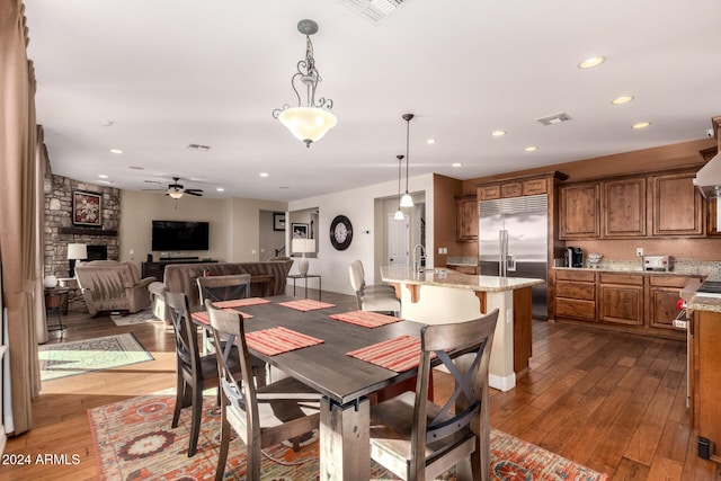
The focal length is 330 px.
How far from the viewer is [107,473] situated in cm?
180

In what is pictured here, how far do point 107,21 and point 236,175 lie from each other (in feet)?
15.5

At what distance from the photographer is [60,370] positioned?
325 centimetres

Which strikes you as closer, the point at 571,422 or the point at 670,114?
the point at 571,422

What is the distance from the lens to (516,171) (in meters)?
6.26

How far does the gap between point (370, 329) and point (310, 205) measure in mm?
8031

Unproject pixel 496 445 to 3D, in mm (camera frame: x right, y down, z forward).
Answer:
(834, 1260, 2049)

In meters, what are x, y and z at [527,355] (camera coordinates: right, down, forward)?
(1.61, 1.11, 3.22)

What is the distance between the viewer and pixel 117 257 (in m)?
8.27

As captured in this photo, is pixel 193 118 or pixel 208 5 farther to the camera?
pixel 193 118

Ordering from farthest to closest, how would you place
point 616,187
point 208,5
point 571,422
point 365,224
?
point 365,224
point 616,187
point 571,422
point 208,5

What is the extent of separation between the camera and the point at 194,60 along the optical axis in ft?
8.36

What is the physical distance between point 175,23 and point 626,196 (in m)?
5.78

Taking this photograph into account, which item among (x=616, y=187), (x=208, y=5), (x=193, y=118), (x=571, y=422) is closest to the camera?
(x=208, y=5)

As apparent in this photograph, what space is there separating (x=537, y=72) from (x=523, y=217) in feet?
10.8

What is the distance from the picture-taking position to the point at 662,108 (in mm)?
3395

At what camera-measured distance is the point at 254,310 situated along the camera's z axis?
2385 millimetres

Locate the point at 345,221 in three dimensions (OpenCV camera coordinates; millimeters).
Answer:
(-385, -484, 8438)

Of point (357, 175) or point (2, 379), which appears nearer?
point (2, 379)

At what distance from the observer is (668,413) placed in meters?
2.41

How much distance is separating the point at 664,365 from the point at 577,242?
8.54 feet

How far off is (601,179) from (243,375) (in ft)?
18.7

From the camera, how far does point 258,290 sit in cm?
590
